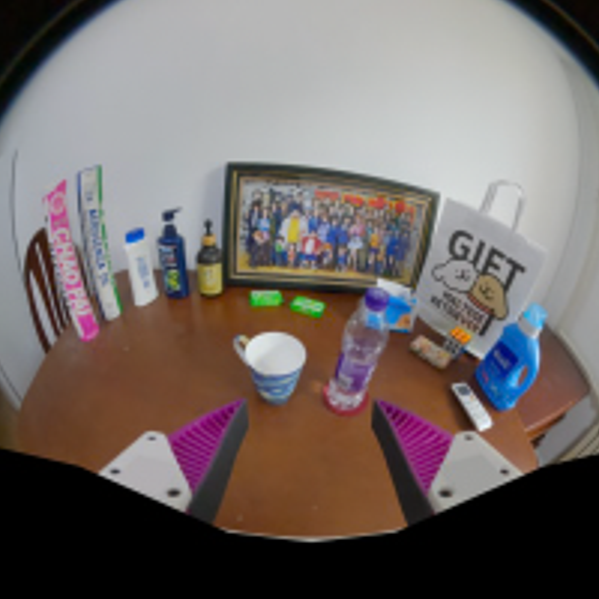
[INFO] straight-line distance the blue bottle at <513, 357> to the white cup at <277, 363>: 488 millimetres
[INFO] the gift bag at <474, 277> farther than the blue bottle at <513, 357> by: 138 millimetres
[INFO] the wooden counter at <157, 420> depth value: 364 millimetres
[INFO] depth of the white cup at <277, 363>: 423 millimetres
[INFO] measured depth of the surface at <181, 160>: 615 millimetres
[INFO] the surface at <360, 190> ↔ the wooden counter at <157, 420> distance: 719 millimetres
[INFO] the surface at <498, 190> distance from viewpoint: 679 millimetres
